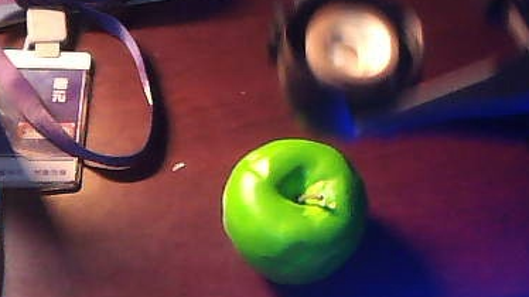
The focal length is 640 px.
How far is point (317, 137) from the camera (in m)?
0.436
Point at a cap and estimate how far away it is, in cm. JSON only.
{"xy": [350, 51], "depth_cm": 27.5}
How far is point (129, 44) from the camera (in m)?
0.456
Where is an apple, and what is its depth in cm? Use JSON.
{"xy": [296, 210], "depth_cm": 33.3}
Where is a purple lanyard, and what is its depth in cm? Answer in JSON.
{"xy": [33, 111], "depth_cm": 42.1}
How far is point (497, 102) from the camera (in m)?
0.251
